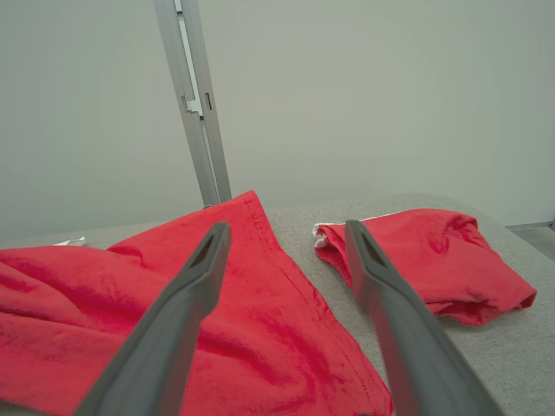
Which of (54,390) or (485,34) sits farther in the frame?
(485,34)

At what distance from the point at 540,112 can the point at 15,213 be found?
4.340ft

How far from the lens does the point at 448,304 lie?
21.0 cm

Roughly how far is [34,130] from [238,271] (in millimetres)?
626

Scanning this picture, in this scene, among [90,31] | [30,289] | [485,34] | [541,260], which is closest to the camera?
[30,289]

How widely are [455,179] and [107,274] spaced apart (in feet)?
2.65

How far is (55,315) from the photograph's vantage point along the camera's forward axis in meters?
0.22

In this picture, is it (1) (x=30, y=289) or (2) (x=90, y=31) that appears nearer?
(1) (x=30, y=289)

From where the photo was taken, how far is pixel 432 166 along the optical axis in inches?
28.60

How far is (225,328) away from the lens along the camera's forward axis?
219mm

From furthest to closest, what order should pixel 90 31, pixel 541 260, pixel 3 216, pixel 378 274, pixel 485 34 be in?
pixel 3 216
pixel 485 34
pixel 90 31
pixel 541 260
pixel 378 274

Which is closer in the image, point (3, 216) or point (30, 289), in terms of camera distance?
point (30, 289)

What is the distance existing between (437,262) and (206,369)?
8.11 inches

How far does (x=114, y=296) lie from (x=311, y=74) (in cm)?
55.3

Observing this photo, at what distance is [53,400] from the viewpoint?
0.18m

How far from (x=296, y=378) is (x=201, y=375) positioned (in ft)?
0.21

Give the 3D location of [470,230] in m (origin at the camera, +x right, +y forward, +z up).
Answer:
(0.196, 0.287, -0.023)

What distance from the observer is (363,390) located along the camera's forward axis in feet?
0.59

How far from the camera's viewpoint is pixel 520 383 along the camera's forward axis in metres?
0.19

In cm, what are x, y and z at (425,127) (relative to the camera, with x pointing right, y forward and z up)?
(35.5, 67.6, 19.2)

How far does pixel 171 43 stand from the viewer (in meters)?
0.55

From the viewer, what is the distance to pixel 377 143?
68.7 centimetres

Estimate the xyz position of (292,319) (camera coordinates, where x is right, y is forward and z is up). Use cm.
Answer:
(1.2, 23.0, -9.0)
